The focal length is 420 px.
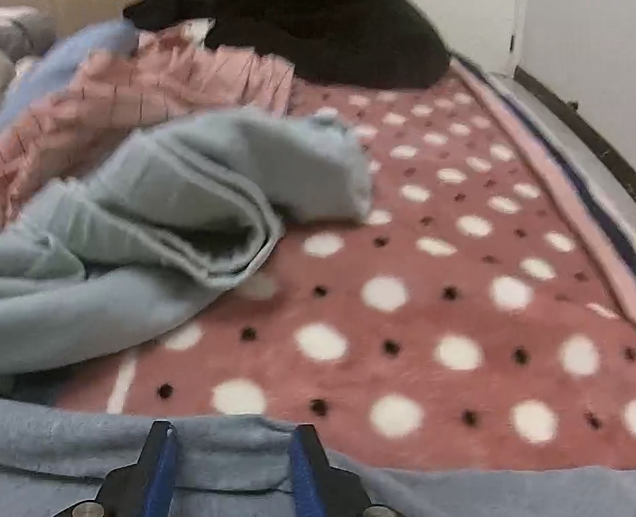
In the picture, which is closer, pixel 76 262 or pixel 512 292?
pixel 76 262

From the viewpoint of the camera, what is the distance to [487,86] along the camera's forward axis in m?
0.469

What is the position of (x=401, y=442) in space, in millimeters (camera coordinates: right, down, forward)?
(32, 63, 138)

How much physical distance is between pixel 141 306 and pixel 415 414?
116 millimetres

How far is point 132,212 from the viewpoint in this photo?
0.156m

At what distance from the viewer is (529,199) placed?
264mm

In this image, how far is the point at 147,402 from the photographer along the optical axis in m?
0.146

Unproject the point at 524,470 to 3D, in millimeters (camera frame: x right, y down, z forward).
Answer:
(77, 69, 122)

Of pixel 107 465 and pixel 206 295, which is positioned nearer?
pixel 107 465

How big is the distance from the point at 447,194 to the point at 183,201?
16.8 centimetres

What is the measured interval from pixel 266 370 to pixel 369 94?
32.1cm

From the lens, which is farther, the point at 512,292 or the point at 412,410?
the point at 512,292

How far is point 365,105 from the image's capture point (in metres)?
0.369

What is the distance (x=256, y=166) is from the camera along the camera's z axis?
195 mm

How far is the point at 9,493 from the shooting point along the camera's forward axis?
0.104 meters

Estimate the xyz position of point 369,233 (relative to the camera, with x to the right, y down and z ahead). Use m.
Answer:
(0.027, -0.013, 0.218)

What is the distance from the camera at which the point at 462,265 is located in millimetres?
199

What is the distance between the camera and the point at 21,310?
12.3 cm

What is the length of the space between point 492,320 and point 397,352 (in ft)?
0.156

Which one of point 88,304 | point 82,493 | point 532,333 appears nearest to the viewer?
point 82,493

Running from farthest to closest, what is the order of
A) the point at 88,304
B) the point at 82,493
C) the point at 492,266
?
1. the point at 492,266
2. the point at 88,304
3. the point at 82,493

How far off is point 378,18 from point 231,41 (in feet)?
0.581

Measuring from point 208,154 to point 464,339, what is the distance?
136 mm
